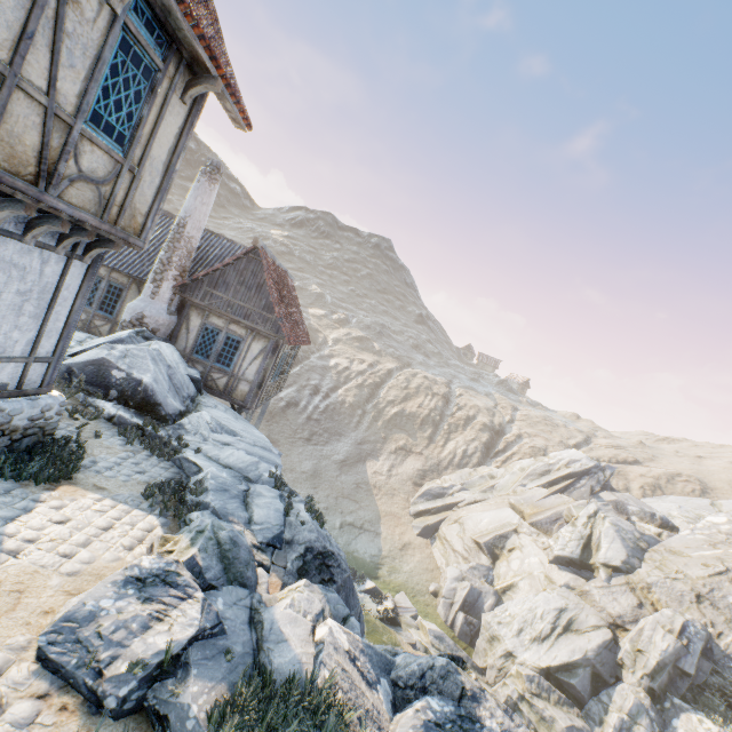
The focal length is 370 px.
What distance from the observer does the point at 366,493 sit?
32938 millimetres

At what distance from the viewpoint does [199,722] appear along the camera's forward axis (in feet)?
10.6

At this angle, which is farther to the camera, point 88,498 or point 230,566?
point 88,498

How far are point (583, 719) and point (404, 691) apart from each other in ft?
57.3

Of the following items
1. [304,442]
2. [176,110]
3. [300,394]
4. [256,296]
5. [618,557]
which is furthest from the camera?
[300,394]

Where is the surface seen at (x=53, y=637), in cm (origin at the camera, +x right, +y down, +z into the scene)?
(-303, 263, 355)

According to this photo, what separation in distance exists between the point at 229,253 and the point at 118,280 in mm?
4387

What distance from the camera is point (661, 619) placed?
57.5 feet

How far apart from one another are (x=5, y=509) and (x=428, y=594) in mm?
24548

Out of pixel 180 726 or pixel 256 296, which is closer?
pixel 180 726

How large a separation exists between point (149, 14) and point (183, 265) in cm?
962

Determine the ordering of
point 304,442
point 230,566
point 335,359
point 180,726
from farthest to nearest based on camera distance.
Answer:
point 335,359
point 304,442
point 230,566
point 180,726

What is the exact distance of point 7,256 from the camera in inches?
194

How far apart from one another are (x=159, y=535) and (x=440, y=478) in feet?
116

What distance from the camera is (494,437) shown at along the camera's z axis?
156 feet

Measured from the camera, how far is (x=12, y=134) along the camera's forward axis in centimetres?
389

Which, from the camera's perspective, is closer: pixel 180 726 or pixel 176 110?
pixel 180 726

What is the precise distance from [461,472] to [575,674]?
71.9 feet

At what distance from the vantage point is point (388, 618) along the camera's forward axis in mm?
20250

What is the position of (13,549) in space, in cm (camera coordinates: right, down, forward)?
(-429, 223, 445)

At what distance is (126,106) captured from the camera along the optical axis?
4996 mm

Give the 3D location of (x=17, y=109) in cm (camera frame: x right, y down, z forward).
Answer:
(-366, -270, 385)

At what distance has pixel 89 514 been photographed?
5.54 m
